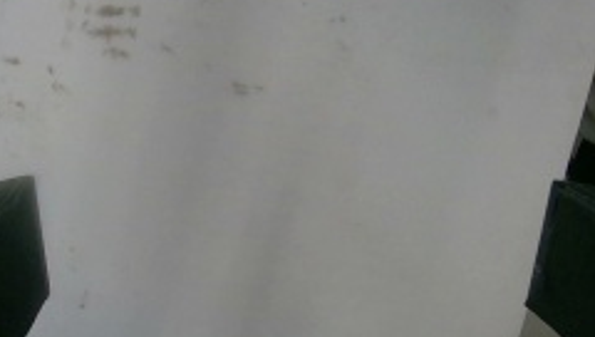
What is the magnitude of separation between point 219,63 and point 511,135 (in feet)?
0.483

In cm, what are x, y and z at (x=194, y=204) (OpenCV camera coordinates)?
(-5.4, 1.9, 27.6)

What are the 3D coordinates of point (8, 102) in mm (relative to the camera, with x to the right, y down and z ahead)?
(-157, -36, 276)

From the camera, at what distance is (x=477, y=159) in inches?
10.77

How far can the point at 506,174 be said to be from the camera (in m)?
0.274

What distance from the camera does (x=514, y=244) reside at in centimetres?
27.5

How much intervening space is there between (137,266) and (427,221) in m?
0.151

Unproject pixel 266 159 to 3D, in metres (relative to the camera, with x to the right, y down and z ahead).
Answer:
(-0.017, -0.004, 0.275)

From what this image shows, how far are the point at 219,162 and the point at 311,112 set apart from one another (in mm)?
53

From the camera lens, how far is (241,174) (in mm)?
275

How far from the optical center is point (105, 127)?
276mm

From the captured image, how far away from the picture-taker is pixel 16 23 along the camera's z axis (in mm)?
275

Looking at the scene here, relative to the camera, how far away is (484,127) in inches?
10.75

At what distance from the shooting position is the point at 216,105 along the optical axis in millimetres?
274

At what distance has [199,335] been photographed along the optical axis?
278 millimetres

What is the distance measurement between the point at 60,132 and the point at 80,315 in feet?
0.329

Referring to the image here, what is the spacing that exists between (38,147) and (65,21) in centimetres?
6.9

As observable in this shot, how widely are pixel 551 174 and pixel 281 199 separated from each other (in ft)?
0.427
